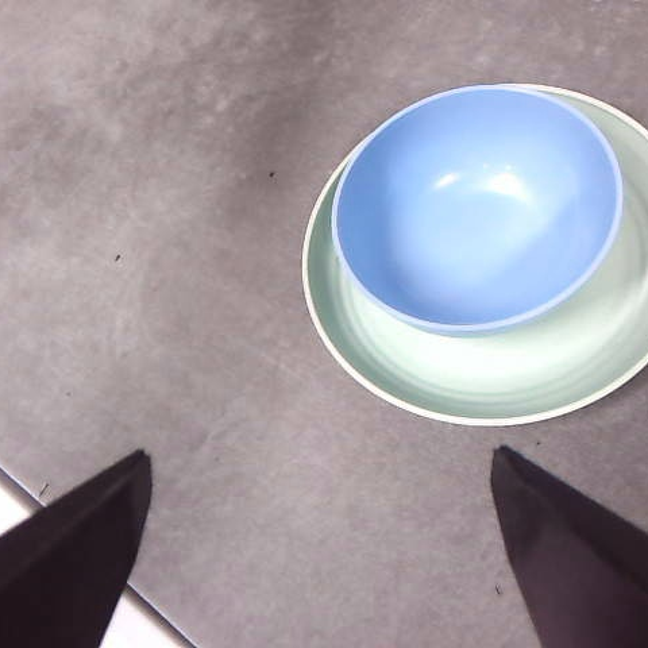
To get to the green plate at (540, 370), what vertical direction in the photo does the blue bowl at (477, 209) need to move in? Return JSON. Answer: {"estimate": "down"}
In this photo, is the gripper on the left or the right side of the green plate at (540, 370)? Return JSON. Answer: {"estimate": "left"}
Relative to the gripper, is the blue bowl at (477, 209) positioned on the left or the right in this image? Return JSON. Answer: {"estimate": "right"}
